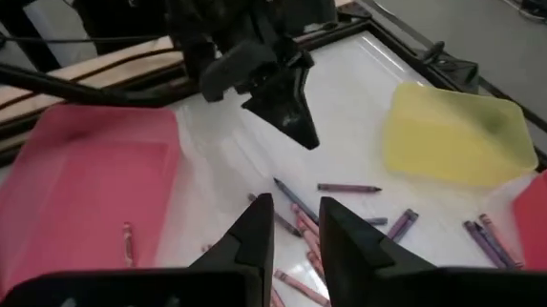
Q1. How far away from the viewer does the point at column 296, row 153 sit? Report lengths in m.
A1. 0.505 m

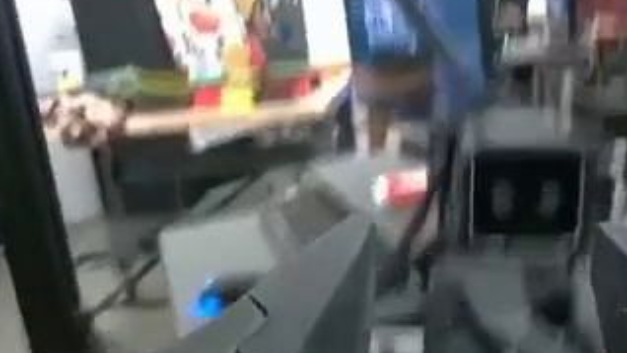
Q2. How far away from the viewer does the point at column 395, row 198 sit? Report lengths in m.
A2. 1.122 m

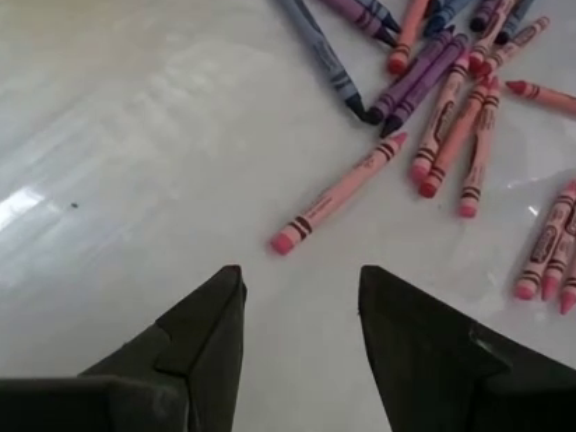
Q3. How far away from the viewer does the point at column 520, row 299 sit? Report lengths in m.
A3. 0.247 m

